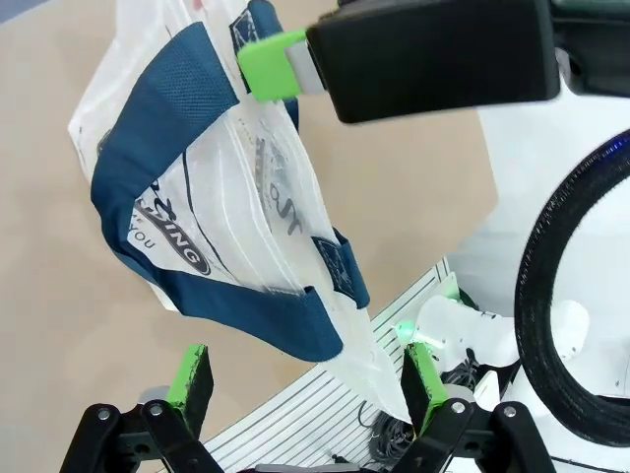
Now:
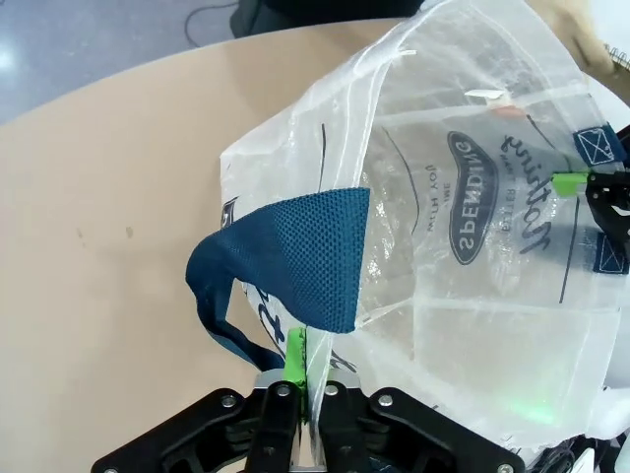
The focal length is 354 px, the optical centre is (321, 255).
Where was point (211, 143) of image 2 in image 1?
[54, 110]
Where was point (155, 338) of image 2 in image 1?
[26, 310]
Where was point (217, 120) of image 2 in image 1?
[59, 86]
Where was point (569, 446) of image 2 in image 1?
[468, 369]
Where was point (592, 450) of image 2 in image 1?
[494, 372]
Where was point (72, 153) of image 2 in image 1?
out of view
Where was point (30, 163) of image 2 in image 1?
out of view
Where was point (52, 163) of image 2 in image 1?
out of view
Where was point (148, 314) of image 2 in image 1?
[16, 288]
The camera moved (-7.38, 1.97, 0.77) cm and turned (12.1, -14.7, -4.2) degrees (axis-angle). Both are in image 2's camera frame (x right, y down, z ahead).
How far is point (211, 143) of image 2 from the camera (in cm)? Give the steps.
Same point in image 1: (54, 110)
Lens distortion: too large to triangulate
Depth ~ 37.5 cm
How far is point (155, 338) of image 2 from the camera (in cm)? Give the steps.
Same point in image 1: (26, 310)
Lens distortion: too large to triangulate
Depth ~ 34.6 cm
